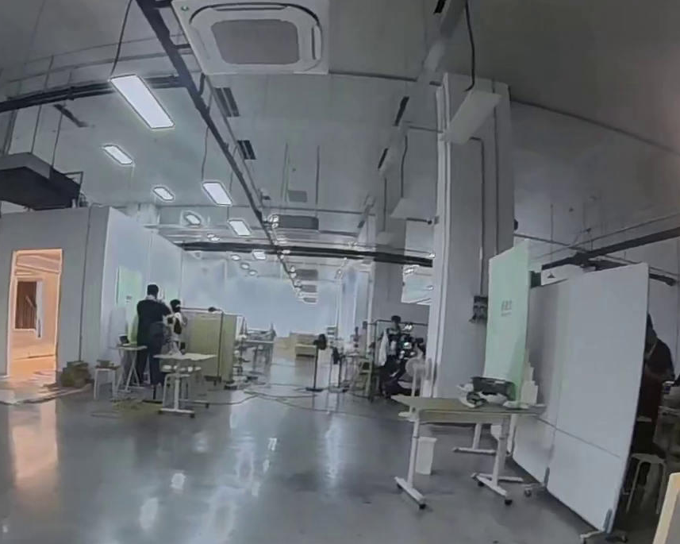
how much farther the surface at column 374, row 175 is than the surface at column 620, row 94 (cm): 217
range the surface at column 374, row 175 to the surface at column 527, row 246 (cm): 418
camera depth of the surface at column 322, row 210 (cm): 799
range to the surface at column 48, row 201 (cm): 630
